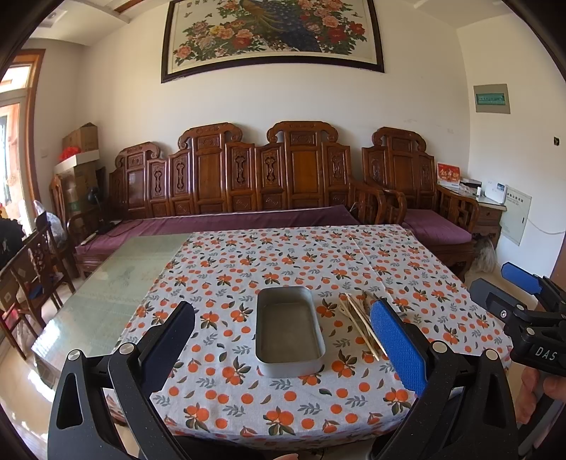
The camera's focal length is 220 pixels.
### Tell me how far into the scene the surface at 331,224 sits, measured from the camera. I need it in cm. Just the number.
124.8

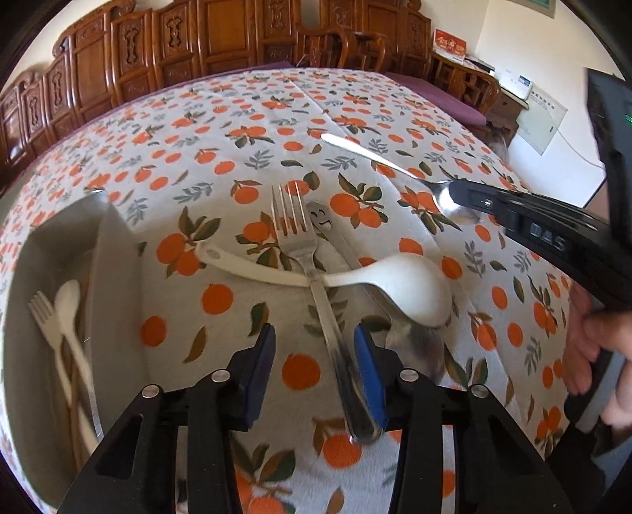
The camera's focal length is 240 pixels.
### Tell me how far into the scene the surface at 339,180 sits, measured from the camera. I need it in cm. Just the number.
21.0

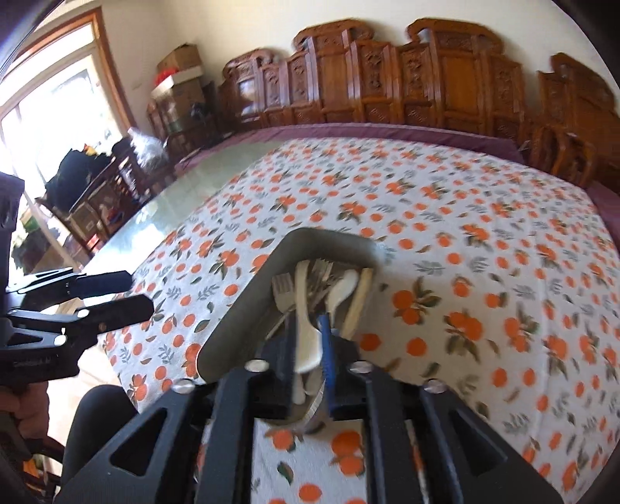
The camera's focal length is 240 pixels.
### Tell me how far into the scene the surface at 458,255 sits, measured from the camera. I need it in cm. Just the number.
27.4

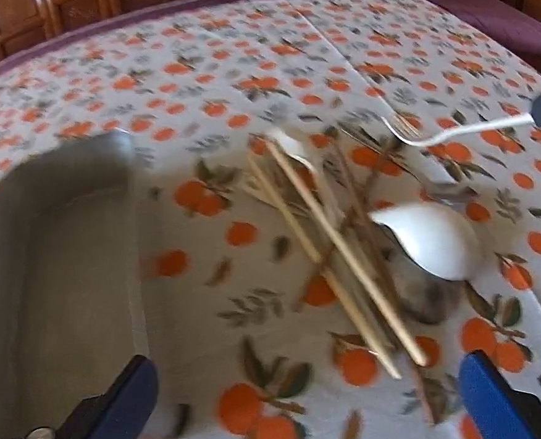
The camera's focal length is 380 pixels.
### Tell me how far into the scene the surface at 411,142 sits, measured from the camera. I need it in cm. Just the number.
31.0

